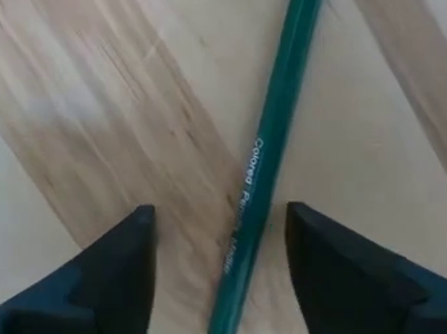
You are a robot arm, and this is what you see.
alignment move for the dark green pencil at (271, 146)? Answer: 0 in to the right, then 1 in up
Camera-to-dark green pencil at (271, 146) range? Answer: Around 4 in
